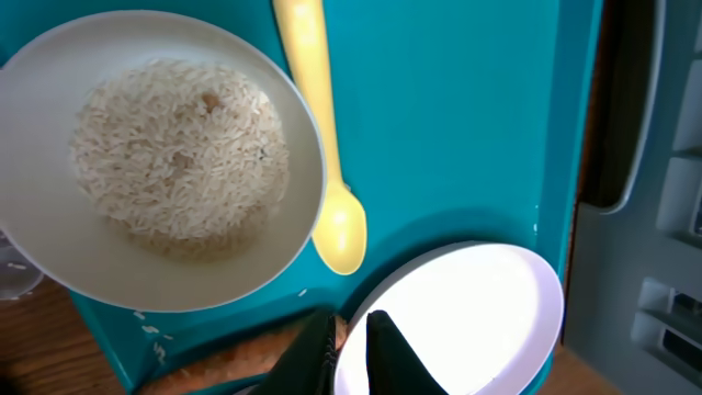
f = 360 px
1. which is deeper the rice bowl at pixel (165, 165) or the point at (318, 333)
The rice bowl at pixel (165, 165)
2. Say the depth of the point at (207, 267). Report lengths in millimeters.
173 millimeters
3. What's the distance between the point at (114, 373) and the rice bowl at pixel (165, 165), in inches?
5.7 inches
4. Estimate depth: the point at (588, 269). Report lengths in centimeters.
28.1 centimeters
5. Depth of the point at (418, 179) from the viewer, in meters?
0.220 meters
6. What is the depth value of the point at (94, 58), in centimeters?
13.5 centimeters
